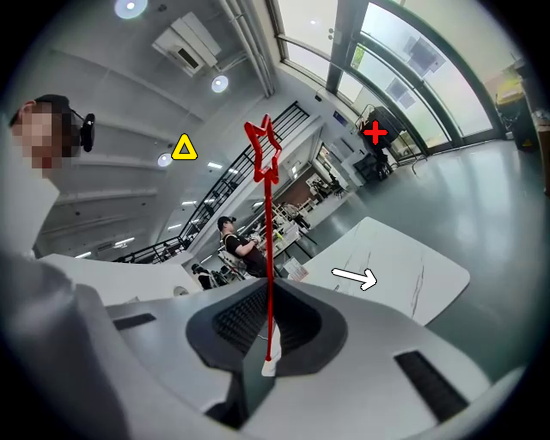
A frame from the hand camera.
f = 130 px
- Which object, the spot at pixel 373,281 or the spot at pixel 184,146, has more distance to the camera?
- the spot at pixel 184,146
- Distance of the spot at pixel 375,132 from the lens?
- around 6.3ft
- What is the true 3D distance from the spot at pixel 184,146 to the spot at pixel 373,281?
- around 23.1ft
